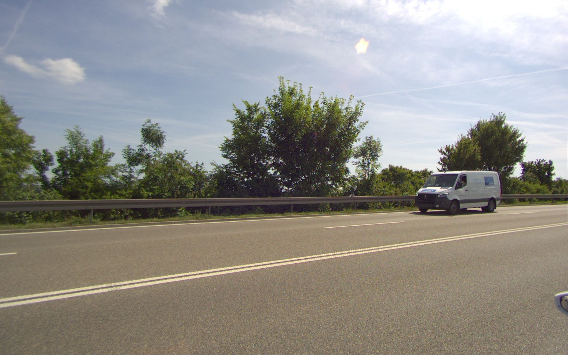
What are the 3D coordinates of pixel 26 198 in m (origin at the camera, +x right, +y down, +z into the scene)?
(-9.70, 0.69, 10.87)

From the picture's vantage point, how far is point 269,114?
1845 centimetres

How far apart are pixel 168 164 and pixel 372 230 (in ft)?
32.7

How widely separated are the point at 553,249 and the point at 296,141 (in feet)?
41.5

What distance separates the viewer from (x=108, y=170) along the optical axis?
43.3ft

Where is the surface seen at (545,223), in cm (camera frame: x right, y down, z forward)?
(988, 159, 1109)

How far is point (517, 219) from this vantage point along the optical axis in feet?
40.7

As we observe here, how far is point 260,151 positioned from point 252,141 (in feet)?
2.98

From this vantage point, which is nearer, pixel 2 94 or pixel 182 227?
pixel 182 227

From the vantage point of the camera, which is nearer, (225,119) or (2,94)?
(2,94)

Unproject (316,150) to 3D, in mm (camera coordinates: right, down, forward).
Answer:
(1802, -1695, 17370)

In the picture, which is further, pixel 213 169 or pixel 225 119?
pixel 225 119

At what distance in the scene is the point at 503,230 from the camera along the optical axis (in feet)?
30.3

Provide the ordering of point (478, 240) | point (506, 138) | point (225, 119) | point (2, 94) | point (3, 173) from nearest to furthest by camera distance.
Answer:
1. point (478, 240)
2. point (3, 173)
3. point (2, 94)
4. point (225, 119)
5. point (506, 138)

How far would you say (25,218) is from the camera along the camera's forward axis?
421 inches

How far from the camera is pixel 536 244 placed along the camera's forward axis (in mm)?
7194

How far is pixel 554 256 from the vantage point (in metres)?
6.04

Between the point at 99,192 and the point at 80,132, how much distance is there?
266 centimetres

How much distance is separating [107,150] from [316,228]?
477 inches

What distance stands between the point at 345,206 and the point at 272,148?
5904mm

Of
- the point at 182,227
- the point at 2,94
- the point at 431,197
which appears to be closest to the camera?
the point at 182,227

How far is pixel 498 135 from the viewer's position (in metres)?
26.9

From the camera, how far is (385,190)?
20.5 m
